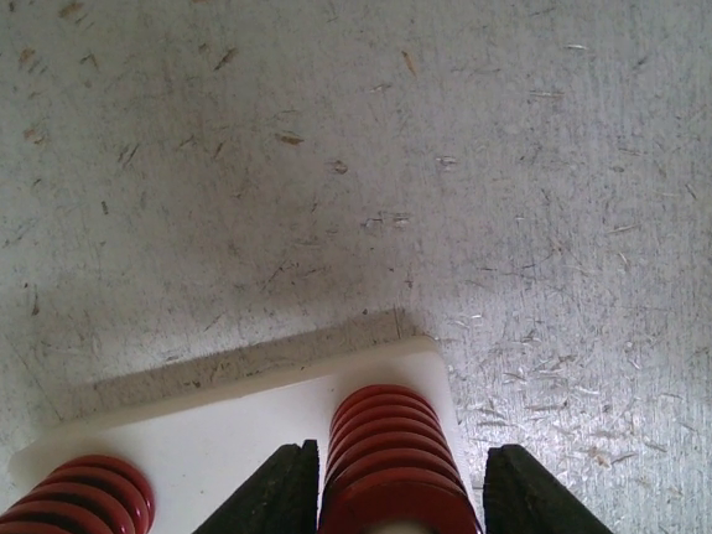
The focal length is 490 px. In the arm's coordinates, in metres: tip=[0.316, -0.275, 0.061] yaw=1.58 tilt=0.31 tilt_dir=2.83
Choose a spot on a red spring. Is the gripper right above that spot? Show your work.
Red spring: pixel (391, 470)
Going straight down, the gripper lands at: (407, 473)
Gap right in the image ≈ -0.004 m
Gap up in the image ≈ 0.005 m
Image right, in the arm's axes = (cos(yaw), sin(yaw)) = (cos(1.58), sin(1.58)) = (-0.009, 1.000)
Image up, in the arm's axes = (-sin(yaw), cos(yaw)) = (-1.000, -0.009)
Move = gap right · image right + gap up · image up = -0.004 · (-0.009, 1.000) + 0.005 · (-1.000, -0.009) = (-0.005, -0.004) m
New position = tip + move = (0.316, -0.275) + (-0.005, -0.004) = (0.311, -0.279) m
Length of the move = √((-0.005)² + (-0.004)²) = 0.006 m
Lined up (within 0.02 m)? 0.006 < 0.02, so yes
